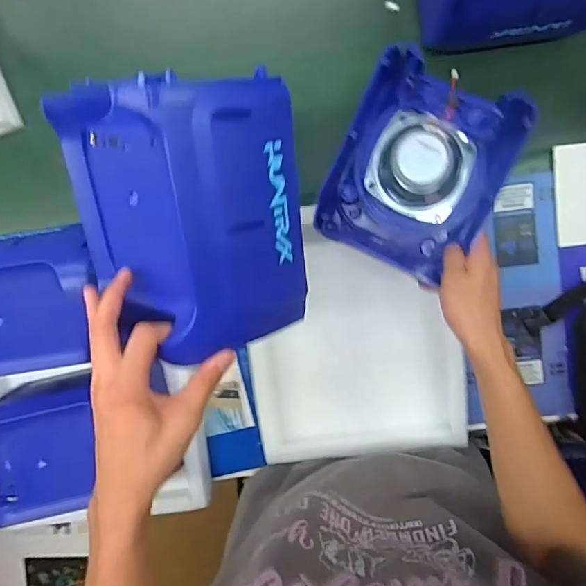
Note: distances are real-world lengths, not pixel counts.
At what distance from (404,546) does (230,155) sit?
1.257 ft

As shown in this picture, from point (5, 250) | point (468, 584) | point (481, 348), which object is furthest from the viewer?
point (5, 250)

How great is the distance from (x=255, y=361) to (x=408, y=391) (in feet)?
0.737

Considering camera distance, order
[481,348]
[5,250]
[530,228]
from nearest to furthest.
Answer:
[481,348] → [5,250] → [530,228]

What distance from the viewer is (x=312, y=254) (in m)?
0.649

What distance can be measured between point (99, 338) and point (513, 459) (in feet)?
1.264

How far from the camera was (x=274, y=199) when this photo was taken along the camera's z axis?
0.367m

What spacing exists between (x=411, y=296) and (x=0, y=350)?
20.53 inches

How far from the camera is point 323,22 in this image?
2.039 ft

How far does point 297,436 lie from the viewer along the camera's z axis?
674 mm

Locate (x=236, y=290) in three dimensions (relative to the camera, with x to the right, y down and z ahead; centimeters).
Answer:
(-4.3, -0.3, 37.7)

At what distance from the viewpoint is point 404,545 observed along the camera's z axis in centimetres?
43.0

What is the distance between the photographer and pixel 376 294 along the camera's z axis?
2.113 ft

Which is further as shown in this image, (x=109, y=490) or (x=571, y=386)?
(x=571, y=386)

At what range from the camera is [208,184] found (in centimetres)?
33.0

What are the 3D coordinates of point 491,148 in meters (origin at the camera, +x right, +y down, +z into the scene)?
(0.218, -0.158, 0.466)

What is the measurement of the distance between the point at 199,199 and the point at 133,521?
235 mm

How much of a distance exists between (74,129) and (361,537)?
17.30 inches

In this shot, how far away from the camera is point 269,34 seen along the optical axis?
0.652 metres

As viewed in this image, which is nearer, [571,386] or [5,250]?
[5,250]

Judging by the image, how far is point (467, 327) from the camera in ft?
1.452

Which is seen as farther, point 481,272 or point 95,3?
point 95,3

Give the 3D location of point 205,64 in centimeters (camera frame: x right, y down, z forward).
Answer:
(-12.6, -34.4, 68.5)
